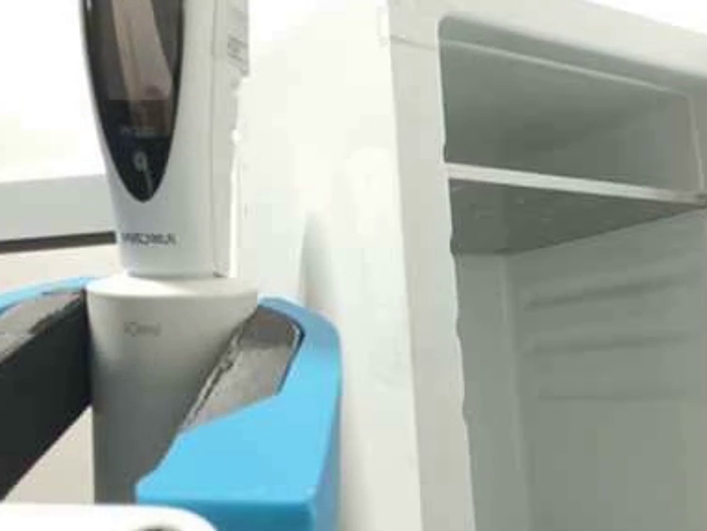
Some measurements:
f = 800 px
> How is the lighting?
The scene is brightly lit, with some overexposed white areas.
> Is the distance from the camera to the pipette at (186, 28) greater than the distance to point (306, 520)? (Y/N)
Y
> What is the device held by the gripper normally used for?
Measuring and dispensing liquids
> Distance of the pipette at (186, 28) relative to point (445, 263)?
Approximately 319 millimeters.
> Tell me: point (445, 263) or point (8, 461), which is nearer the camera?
Point (8, 461) sits closer.
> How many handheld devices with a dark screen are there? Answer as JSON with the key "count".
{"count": 1}
